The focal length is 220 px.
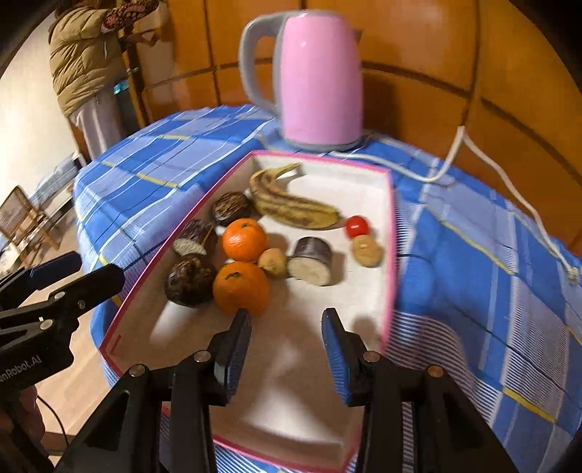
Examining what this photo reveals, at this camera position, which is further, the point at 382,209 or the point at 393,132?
the point at 393,132

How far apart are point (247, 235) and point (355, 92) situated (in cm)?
27.9

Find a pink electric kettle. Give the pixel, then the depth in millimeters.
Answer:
(313,80), 244 millimeters

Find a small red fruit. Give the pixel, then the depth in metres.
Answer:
[356,226], 0.191 metres

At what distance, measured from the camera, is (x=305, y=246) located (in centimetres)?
16.6

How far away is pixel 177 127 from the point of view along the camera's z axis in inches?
21.25

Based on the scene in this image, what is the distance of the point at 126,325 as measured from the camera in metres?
0.141

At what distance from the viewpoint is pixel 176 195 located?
0.285 metres

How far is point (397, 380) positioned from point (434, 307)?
0.107 m

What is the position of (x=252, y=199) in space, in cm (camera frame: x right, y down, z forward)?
(-3.5, -5.7, 22.8)

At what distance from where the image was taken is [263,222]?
22.9 cm

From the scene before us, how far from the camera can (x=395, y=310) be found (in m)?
0.163

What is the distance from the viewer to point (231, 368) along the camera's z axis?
0.074m

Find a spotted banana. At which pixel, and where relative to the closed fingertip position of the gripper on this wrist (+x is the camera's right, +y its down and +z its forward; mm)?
[294,206], offset (7, -81, 76)

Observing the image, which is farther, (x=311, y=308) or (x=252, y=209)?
(x=252, y=209)

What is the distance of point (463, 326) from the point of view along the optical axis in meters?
0.147

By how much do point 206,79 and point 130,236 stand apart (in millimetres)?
713

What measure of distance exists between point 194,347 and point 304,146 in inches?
12.50

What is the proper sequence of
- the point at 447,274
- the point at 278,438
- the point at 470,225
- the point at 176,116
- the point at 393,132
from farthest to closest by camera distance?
1. the point at 176,116
2. the point at 393,132
3. the point at 470,225
4. the point at 447,274
5. the point at 278,438

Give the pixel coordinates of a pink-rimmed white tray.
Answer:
[391,233]

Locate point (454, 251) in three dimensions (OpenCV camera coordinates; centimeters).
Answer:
(18.7, -0.3, 19.8)
